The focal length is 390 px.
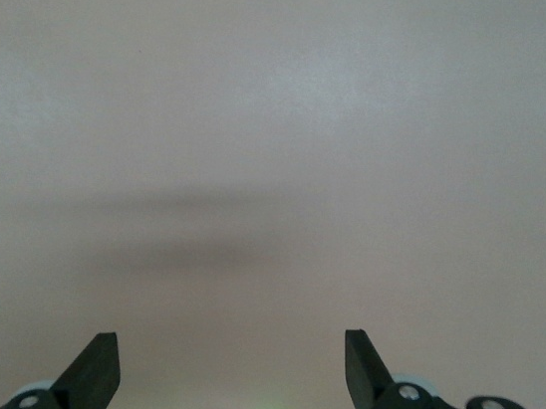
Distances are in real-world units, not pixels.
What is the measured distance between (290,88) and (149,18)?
0.240 meters

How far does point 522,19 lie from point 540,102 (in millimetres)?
130

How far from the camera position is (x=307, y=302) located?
664mm

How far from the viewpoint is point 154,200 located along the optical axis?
2.058 feet

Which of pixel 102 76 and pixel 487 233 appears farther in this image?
pixel 487 233

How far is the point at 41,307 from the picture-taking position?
65.9cm

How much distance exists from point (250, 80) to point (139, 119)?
18.7 centimetres

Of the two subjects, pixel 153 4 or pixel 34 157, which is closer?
pixel 153 4

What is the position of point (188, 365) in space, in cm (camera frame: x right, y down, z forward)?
(-15.0, 28.7, 68.4)

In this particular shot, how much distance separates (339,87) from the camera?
599 mm

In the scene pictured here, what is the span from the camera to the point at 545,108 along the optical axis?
1.996 feet

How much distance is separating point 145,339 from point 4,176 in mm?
365

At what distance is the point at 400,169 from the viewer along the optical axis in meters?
0.624

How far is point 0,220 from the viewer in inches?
24.74

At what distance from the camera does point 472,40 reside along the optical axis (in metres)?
0.588

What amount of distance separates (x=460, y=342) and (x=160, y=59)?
68.9 centimetres

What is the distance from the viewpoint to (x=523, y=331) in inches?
26.68

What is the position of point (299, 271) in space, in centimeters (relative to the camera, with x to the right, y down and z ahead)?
(4.4, 11.2, 65.4)

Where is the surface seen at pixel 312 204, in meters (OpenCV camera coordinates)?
(0.064, 0.000, 0.633)

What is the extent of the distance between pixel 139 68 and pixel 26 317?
478 mm
